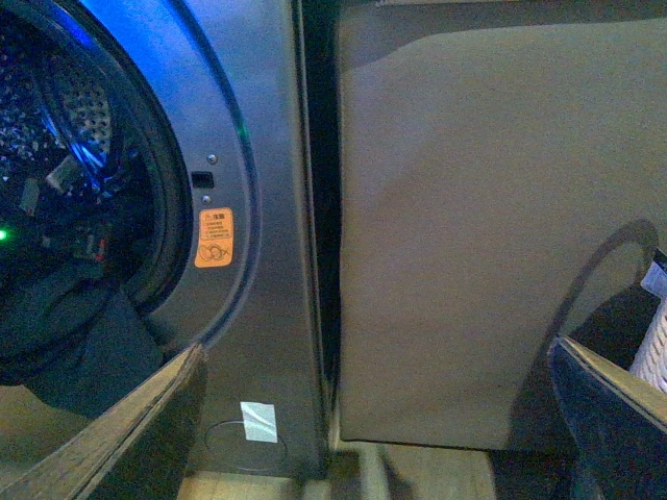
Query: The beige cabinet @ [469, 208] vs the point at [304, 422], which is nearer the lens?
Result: beige cabinet @ [469, 208]
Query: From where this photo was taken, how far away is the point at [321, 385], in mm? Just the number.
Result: 455
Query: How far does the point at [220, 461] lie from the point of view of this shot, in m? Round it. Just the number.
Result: 0.55
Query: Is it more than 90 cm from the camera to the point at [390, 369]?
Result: No
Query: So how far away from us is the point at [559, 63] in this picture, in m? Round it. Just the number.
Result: 0.28
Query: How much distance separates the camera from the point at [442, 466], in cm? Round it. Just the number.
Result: 57
